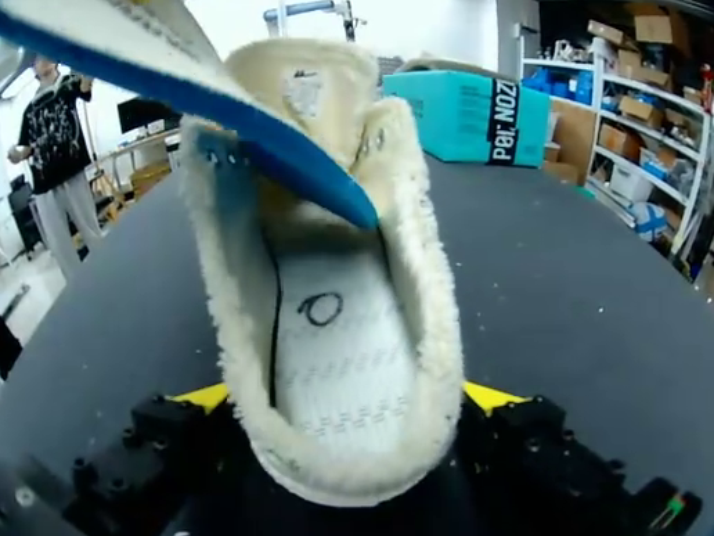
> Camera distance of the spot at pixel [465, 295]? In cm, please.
Approximately 16.6 cm.
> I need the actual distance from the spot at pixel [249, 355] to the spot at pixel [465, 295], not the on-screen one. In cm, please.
Approximately 13.2 cm.
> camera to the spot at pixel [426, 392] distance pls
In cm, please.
Approximately 6.9 cm.
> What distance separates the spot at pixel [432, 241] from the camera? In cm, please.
Approximately 9.5 cm.
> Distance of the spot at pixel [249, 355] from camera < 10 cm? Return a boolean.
True
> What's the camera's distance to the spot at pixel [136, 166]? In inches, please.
Approximately 96.1 in.
